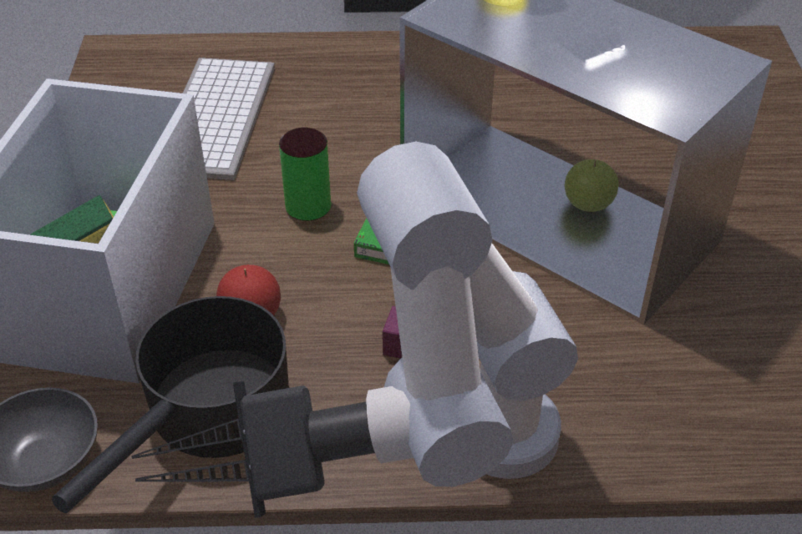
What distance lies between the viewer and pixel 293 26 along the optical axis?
367.0 centimetres

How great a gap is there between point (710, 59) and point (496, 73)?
1.806 ft

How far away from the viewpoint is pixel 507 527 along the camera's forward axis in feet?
7.337

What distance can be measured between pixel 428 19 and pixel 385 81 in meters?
0.421

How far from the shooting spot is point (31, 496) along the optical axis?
46.73 inches

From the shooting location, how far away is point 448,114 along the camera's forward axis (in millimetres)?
1551

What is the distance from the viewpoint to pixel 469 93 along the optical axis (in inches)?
61.82

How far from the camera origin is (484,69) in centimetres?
157.6

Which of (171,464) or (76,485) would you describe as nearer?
(76,485)

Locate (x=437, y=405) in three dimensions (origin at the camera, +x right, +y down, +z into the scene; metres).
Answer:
(0.033, 0.126, 0.969)

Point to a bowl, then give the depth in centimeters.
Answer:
(44,438), 123.9 centimeters

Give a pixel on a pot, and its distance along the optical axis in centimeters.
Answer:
(195, 374), 130.9 centimeters

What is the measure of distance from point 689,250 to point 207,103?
790mm

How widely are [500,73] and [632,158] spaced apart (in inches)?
11.72

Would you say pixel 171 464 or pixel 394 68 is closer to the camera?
pixel 171 464

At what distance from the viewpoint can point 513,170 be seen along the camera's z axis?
159.0cm

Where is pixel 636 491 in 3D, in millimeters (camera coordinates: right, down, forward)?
(263, 250, 1191)

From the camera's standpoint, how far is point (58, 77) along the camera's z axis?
11.309ft

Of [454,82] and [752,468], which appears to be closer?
[752,468]
